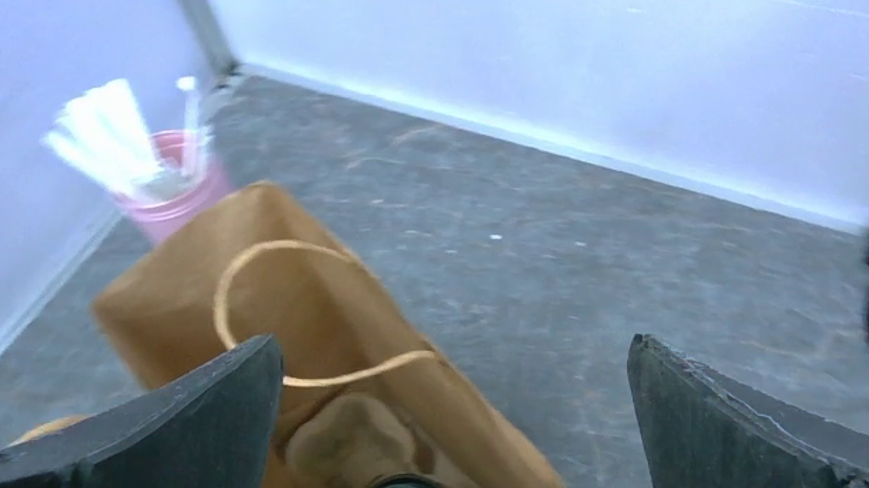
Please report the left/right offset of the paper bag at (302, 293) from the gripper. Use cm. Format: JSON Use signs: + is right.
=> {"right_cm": -12}
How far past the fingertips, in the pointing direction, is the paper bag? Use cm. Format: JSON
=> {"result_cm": 20}
